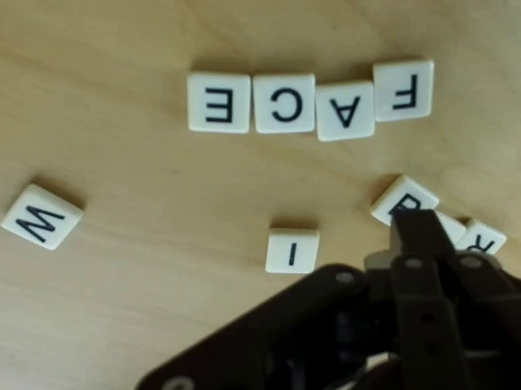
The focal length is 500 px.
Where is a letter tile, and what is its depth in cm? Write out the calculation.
Location: (284, 105)
Edge pixels: (254, 105), (314, 103)
Size in pixels = sqrt((314 - 254)^2 + (105 - 103)^2) = 60 px
Physical size ≈ 1.9 cm
Distance = focal length * physical size / size in pixels = 500 * 1.9 / 60 = 15.8 cm
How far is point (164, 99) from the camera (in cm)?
15.2
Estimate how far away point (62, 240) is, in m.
0.17
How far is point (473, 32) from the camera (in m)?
0.15
